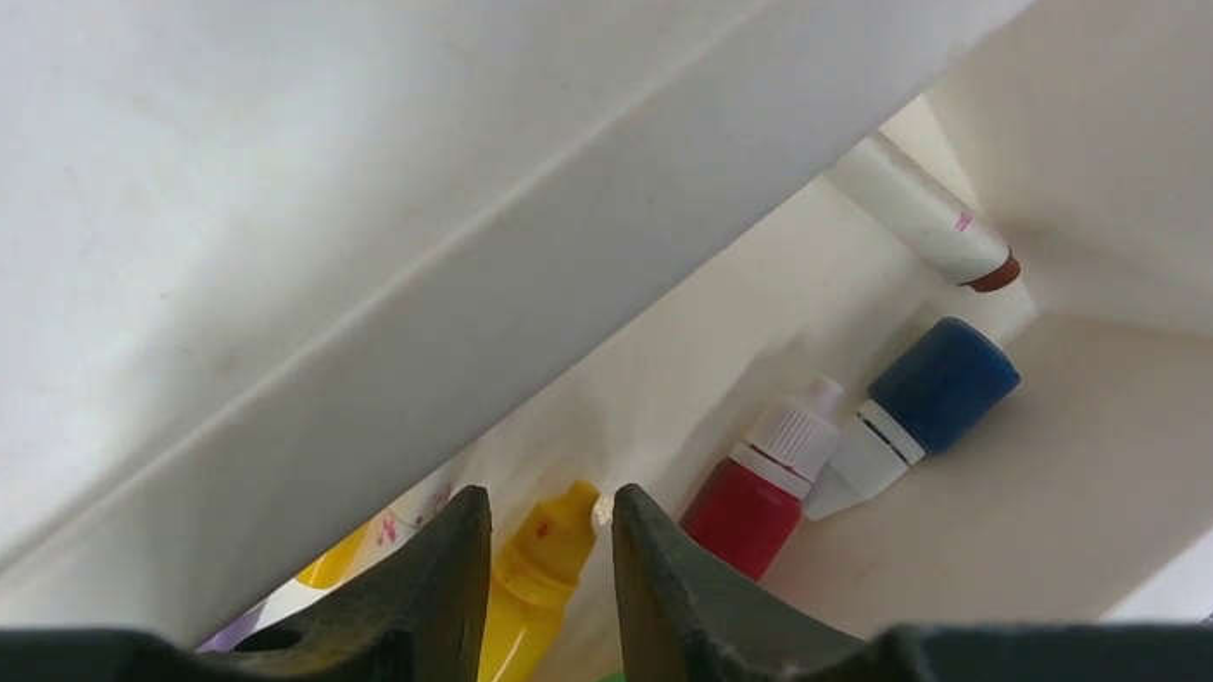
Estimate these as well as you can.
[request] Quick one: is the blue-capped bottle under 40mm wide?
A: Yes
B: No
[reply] A
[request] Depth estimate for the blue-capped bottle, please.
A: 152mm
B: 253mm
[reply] A
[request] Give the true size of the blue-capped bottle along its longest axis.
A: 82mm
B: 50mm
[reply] B
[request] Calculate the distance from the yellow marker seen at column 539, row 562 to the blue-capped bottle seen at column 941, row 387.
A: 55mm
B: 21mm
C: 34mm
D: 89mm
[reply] D
